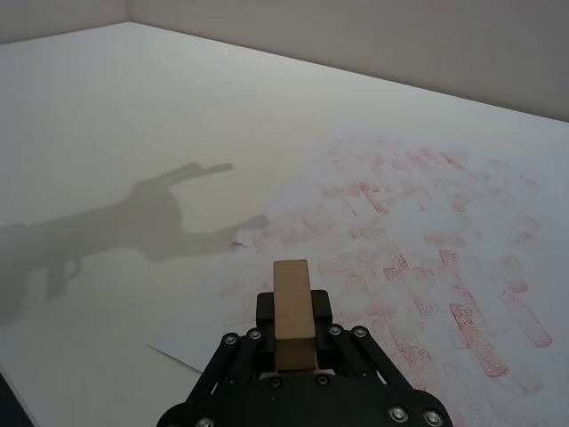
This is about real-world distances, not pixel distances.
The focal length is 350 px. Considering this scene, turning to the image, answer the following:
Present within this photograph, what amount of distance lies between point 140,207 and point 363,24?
0.380 metres

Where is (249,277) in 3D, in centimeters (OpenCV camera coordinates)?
(-2.2, 4.1, 22.3)

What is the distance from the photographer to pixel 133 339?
19.0 centimetres

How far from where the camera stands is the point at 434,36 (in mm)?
419

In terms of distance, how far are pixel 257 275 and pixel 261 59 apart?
431mm

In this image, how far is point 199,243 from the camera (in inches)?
9.74

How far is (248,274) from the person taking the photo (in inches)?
8.88

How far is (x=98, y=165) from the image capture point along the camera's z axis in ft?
1.060

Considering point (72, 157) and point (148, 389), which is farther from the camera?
point (72, 157)

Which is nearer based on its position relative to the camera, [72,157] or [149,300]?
[149,300]

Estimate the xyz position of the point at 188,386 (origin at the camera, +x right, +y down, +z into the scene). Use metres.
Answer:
(-0.046, 0.085, 0.171)

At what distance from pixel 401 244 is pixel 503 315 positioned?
74mm

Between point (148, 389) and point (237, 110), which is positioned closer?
point (148, 389)

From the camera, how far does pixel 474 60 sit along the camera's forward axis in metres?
0.406

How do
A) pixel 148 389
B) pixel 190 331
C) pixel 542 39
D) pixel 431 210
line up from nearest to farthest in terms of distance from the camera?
pixel 148 389, pixel 190 331, pixel 431 210, pixel 542 39

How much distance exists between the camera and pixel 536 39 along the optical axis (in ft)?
1.186

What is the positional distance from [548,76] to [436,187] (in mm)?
214

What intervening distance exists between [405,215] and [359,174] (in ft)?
0.198

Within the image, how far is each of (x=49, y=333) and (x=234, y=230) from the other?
0.126 m

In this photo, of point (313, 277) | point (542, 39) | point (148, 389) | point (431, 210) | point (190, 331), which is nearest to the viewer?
point (148, 389)

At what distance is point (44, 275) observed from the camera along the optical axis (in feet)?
0.734

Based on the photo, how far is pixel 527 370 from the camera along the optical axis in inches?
7.00

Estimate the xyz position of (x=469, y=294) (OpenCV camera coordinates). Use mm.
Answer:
(114, 50, 213)
